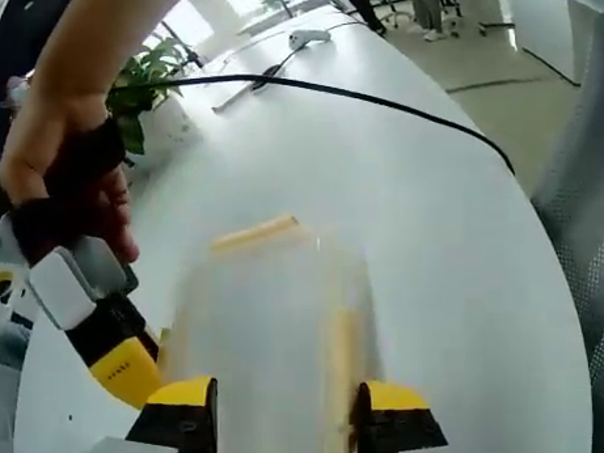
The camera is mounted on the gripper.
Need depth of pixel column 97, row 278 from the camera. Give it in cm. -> 10.2 centimetres
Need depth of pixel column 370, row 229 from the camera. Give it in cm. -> 22.4 centimetres
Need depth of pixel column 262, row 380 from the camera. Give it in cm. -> 16.8 centimetres
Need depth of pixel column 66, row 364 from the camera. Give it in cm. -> 32.7 centimetres
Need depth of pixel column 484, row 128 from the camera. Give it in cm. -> 130.3 centimetres
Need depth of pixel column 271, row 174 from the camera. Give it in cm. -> 33.4 centimetres
